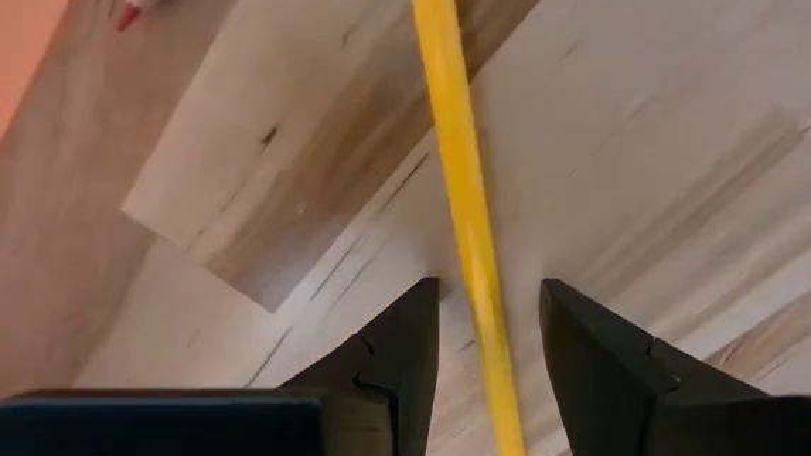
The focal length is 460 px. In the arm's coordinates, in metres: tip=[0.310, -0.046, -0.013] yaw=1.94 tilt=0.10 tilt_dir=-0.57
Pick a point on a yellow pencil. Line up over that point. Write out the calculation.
Yellow pencil: pixel (456, 176)
Spot straight below the gripper: (498, 301)
Offset right in the image ≈ -0.010 m
Offset up in the image ≈ 0.033 m
Image right, in the arm's axes = (cos(yaw), sin(yaw)) = (cos(1.94), sin(1.94)) = (-0.361, 0.933)
Image up, in the arm's axes = (-sin(yaw), cos(yaw)) = (-0.933, -0.361)
Move = offset right × image right + offset up × image up = -0.010 × (-0.361, 0.933) + 0.033 × (-0.933, -0.361) = (-0.027, -0.021) m
Target = tip + move = (0.310, -0.046) + (-0.027, -0.021) = (0.283, -0.067) m
Length of the move = √((-0.027)² + (-0.021)²) = 0.034 m
Lined up before the move (within 0.02 m)? 0.034 ≥ 0.02, so no
